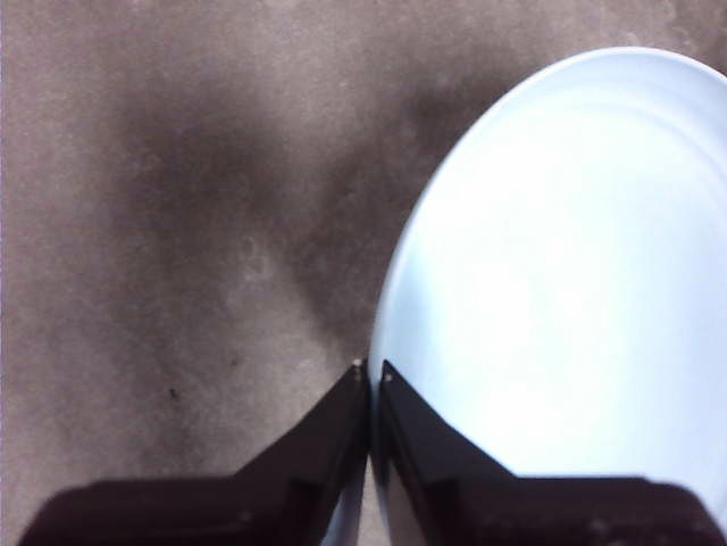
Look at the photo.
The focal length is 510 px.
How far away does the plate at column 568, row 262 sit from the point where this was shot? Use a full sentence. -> As far as I can tell, the plate at column 568, row 262 is 7.5 inches from the camera.
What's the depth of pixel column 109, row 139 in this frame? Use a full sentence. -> Relative to the camera, pixel column 109, row 139 sits at a depth of 9.9 inches.
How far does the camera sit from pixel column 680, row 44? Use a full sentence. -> Looking through the camera, pixel column 680, row 44 is about 13.0 inches away.
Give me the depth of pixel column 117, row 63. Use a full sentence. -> The estimated depth of pixel column 117, row 63 from the camera is 10.2 inches.
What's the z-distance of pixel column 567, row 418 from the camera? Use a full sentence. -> In camera coordinates, pixel column 567, row 418 has a depth of 7.6 inches.
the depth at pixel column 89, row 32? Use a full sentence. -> Measured from the camera, pixel column 89, row 32 is 10.2 inches away.
